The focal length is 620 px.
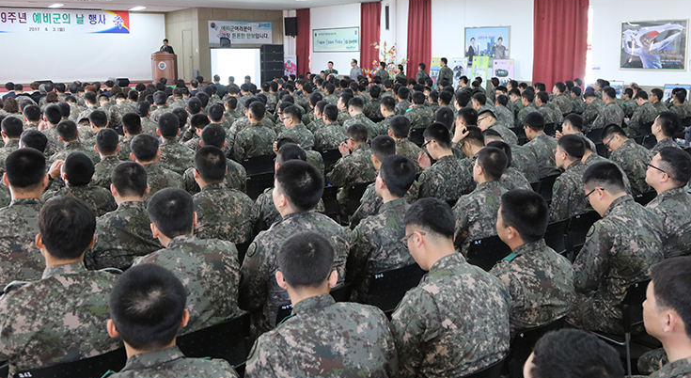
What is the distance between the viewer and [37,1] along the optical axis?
1961 cm

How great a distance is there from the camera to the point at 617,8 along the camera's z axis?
14165 mm

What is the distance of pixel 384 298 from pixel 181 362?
1692 mm

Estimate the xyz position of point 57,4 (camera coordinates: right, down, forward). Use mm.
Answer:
(-9116, -5854, 20532)

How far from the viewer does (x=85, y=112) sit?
9426mm

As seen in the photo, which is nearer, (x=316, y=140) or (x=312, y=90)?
(x=316, y=140)

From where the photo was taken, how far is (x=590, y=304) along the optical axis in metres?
3.48

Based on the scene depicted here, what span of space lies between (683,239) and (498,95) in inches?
264

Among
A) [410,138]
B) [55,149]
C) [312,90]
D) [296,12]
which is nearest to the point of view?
[55,149]

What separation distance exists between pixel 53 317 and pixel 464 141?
3.96 metres

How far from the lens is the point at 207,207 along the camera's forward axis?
411 centimetres

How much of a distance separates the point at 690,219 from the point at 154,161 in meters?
3.91

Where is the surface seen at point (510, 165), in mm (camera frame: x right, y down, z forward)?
(1487, -207, 5516)

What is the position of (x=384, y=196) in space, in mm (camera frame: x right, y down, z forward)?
(240, 49, 3741)

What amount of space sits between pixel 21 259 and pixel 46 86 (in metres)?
11.0

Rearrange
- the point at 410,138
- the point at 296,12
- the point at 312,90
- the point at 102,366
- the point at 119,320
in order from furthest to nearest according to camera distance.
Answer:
the point at 296,12 → the point at 312,90 → the point at 410,138 → the point at 102,366 → the point at 119,320

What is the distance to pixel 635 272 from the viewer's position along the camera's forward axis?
3363mm

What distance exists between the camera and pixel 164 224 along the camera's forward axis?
2.97 m

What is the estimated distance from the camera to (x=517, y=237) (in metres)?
2.91

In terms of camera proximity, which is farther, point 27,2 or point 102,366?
point 27,2

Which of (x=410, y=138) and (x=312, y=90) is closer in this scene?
(x=410, y=138)

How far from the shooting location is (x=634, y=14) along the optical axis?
13.9 m

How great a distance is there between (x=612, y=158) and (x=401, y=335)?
4.48 m
